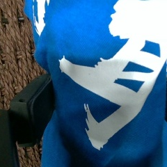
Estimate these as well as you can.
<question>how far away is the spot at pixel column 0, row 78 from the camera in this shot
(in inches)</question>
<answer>4.9in</answer>
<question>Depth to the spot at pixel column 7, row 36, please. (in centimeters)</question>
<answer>11.9cm</answer>
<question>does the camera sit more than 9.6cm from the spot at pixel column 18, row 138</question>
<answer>Nope</answer>
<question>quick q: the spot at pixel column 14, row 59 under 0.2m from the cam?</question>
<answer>Yep</answer>
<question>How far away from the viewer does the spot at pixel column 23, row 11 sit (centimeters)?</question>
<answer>11.4cm</answer>
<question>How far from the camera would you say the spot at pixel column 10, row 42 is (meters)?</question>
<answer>0.118m</answer>
